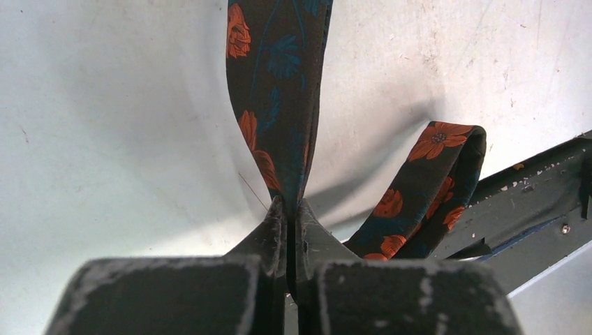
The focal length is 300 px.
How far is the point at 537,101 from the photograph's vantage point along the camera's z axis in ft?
0.852

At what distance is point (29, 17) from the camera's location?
0.400 feet

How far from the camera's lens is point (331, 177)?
19.6 cm

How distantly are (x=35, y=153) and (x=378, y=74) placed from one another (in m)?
0.187

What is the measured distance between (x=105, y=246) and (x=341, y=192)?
139 millimetres

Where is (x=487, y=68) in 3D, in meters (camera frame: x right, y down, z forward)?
(0.145, -0.076, 0.227)

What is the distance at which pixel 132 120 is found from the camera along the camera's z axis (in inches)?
5.70

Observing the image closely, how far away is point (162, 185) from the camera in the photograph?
157 millimetres

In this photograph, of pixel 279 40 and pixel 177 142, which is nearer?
pixel 279 40

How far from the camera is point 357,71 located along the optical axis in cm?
18.5

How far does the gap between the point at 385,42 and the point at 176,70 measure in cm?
12.6

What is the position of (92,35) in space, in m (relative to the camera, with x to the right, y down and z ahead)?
(-0.091, -0.059, 0.131)

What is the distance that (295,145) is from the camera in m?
0.122

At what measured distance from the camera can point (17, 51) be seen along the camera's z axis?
12.3cm

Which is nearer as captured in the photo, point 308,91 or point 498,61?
point 308,91

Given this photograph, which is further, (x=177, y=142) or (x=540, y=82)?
(x=540, y=82)

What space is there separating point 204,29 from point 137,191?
8.8 centimetres
